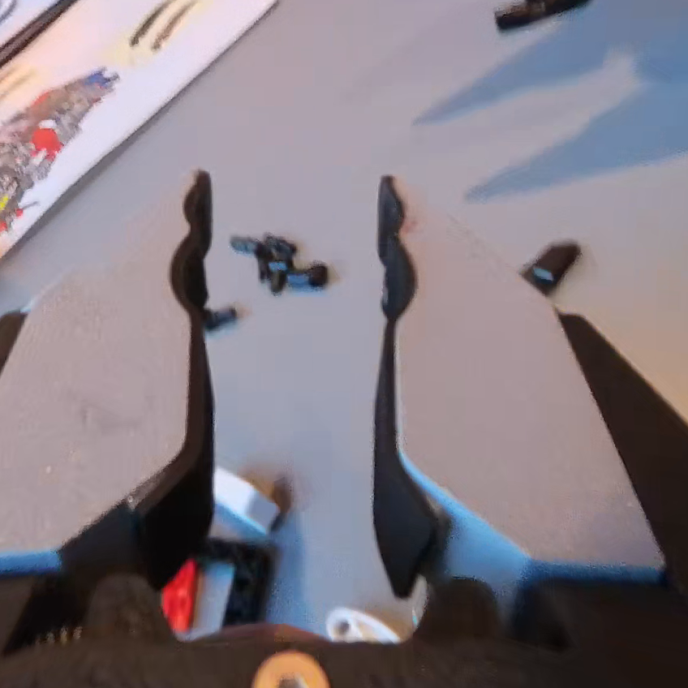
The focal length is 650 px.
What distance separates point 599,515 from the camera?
0.073 m

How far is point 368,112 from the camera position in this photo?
12.22 inches

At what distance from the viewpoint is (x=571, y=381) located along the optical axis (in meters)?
0.087

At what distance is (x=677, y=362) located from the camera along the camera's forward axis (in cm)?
20.7

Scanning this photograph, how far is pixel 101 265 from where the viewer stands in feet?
0.327

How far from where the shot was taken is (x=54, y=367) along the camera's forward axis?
0.083 metres

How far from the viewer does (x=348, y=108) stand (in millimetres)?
316

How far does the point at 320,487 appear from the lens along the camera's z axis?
0.218 meters

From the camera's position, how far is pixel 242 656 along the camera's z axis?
57 millimetres
